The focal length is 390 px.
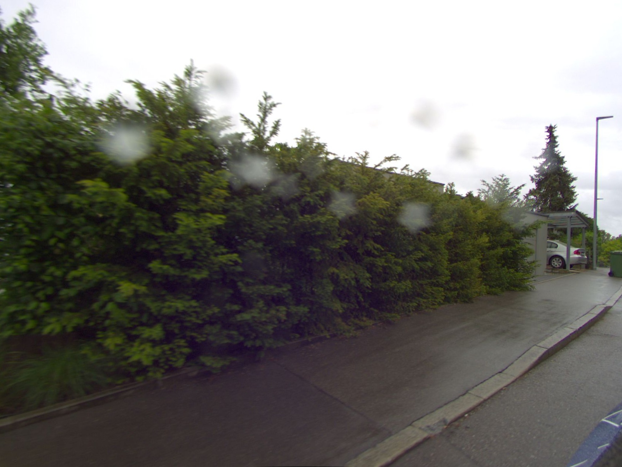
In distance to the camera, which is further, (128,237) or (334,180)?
(334,180)

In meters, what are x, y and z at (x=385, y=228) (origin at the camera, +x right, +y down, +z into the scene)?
(1.14, -0.08, 5.95)

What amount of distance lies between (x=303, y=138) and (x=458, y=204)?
13.3ft

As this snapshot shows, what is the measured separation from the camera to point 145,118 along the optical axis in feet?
12.5

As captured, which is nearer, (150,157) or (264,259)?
(150,157)

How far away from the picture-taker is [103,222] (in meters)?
3.34

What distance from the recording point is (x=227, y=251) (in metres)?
3.91

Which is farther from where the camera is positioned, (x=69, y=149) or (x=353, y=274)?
(x=353, y=274)

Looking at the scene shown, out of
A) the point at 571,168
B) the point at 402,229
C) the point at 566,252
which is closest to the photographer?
the point at 402,229

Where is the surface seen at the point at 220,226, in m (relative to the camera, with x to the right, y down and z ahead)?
(-0.88, -0.07, 3.73)

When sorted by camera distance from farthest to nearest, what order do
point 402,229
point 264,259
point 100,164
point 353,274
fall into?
1. point 402,229
2. point 353,274
3. point 264,259
4. point 100,164

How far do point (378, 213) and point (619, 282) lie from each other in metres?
12.7

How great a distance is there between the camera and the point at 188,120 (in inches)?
144

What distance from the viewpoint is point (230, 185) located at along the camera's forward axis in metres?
4.25

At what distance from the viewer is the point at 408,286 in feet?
21.6

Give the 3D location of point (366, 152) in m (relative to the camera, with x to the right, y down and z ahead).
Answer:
(0.86, -1.20, 5.99)

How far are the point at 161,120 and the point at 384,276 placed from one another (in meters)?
3.87

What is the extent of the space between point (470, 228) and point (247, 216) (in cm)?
628

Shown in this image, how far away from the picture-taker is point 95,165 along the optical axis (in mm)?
3202

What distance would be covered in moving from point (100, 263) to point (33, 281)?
0.52 m

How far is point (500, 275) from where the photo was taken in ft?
30.9

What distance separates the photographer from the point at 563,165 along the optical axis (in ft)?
77.9

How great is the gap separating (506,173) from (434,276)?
18.9ft
